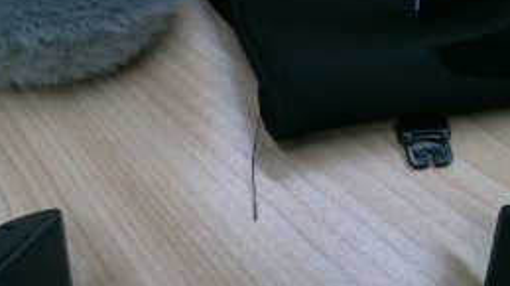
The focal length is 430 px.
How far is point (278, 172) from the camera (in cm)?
11.1
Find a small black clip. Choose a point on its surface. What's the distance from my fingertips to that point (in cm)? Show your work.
Where the fingertips would meet: at (271, 216), depth ≈ 11.2 cm
Small black clip: at (422, 133), depth ≈ 11.5 cm
Ahead = object depth - fingertip depth = 11.5 - 11.2 = 0.3 cm
Right of the fingertips ≈ 4.1 cm
Down from the fingertips ≈ -2.2 cm
Distance = sqrt(ahead^2 + right^2 + down^2) = sqrt(0.3^2 + 4.1^2 + (-2.2)^2) = 4.7 cm
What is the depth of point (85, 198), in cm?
10.8
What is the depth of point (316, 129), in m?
0.11
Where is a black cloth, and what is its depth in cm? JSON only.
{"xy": [384, 38], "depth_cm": 11.9}
